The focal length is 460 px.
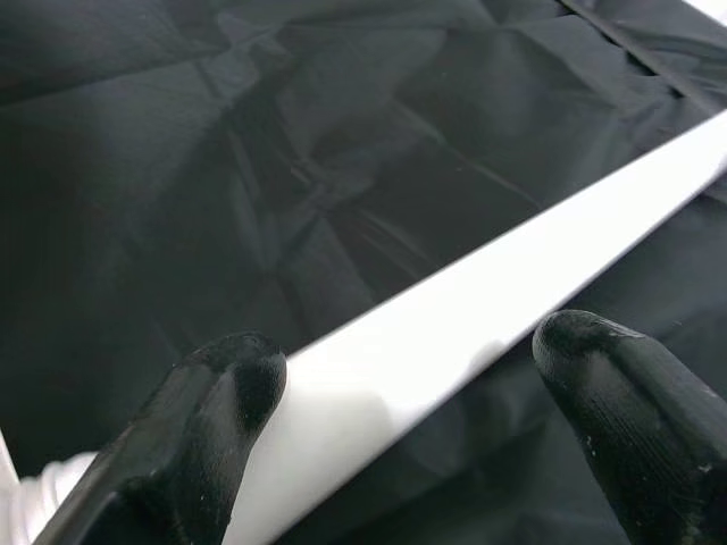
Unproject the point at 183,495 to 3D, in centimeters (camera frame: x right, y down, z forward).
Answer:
(-2.4, 3.0, 6.2)

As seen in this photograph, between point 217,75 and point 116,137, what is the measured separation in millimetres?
58

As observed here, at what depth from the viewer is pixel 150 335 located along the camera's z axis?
0.140 m

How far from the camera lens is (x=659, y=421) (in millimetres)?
64

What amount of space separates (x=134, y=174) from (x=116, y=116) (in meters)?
0.037

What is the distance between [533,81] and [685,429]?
0.252 meters

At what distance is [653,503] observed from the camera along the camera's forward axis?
6.6cm

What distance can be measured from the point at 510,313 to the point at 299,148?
4.52 inches

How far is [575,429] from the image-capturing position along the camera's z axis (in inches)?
3.44

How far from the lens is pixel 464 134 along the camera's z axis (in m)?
0.227

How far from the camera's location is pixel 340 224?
0.597ft

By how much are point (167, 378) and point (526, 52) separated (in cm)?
29.0

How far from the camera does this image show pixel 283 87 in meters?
0.219

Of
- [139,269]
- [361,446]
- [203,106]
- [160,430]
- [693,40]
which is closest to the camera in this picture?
[160,430]

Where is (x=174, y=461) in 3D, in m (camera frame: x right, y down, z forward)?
(-0.025, 0.025, 0.060)

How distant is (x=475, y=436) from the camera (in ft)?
0.467

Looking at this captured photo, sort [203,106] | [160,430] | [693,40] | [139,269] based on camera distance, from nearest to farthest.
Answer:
[160,430]
[139,269]
[203,106]
[693,40]

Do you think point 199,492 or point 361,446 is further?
point 361,446

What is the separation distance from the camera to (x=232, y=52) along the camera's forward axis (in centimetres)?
22.7

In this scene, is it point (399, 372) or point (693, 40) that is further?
point (693, 40)

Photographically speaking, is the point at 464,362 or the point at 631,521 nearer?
the point at 631,521

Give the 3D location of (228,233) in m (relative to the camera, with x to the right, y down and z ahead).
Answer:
(-0.050, -0.015, 0.169)

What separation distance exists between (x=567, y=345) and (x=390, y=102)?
0.171 metres
